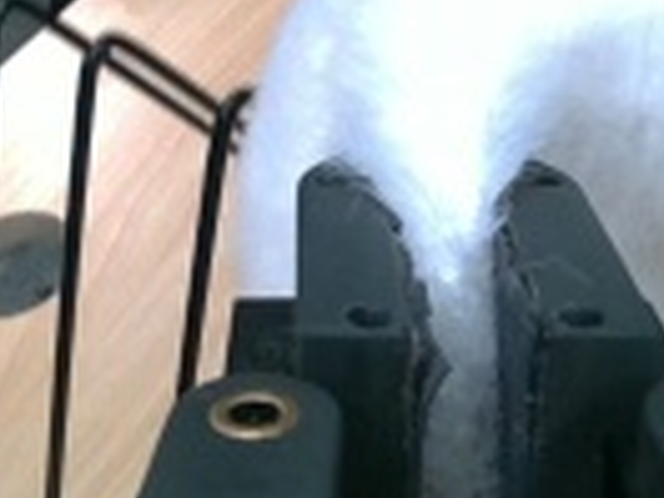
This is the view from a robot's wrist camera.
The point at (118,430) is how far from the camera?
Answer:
0.351 meters.
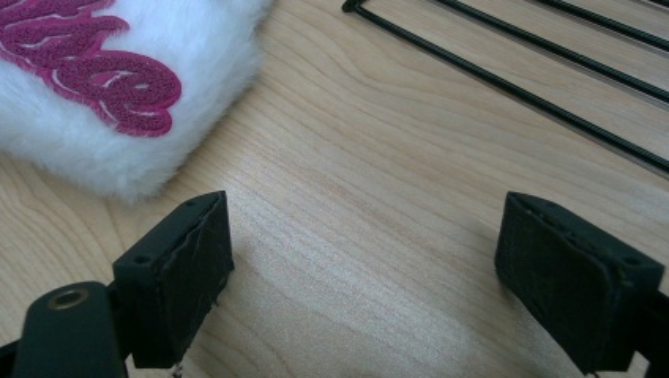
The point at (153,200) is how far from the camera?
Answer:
0.112 meters.
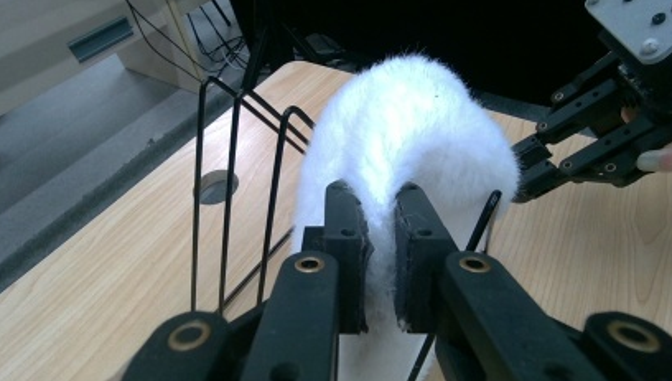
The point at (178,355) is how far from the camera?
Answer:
0.051 meters.
